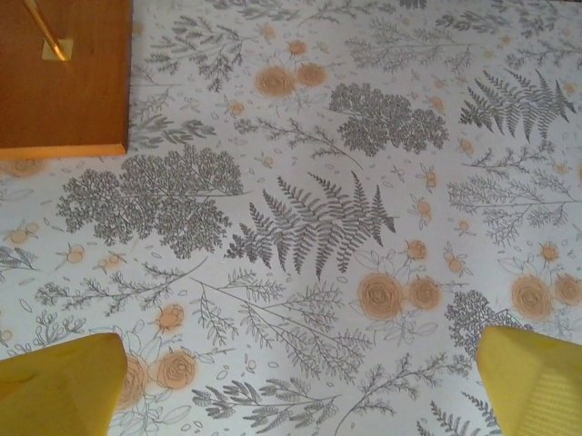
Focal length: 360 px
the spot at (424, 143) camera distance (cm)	36.9
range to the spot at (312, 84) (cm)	37.5
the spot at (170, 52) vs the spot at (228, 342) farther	spot at (170, 52)
